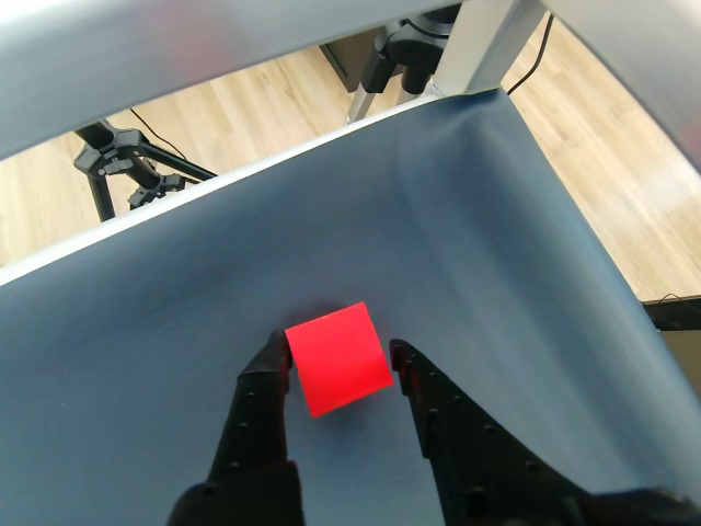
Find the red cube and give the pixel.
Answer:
(338, 358)

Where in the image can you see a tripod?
(125, 164)

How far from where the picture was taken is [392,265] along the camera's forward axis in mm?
181

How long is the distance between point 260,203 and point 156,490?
176 mm

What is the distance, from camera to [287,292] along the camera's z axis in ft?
0.568

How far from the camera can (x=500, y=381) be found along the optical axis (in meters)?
0.169

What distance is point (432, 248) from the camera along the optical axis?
185 mm

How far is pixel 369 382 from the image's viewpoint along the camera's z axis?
0.423 ft

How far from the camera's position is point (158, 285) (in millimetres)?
169

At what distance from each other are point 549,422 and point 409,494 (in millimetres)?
97

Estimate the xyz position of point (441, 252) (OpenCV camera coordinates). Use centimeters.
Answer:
(6.8, -0.7, 18.5)

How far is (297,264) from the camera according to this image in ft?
0.582

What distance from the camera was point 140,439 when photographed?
0.152m

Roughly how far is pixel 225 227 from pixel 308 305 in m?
0.076

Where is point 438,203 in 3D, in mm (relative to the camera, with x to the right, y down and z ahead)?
(69, -42, 193)

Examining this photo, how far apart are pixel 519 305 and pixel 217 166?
1060mm
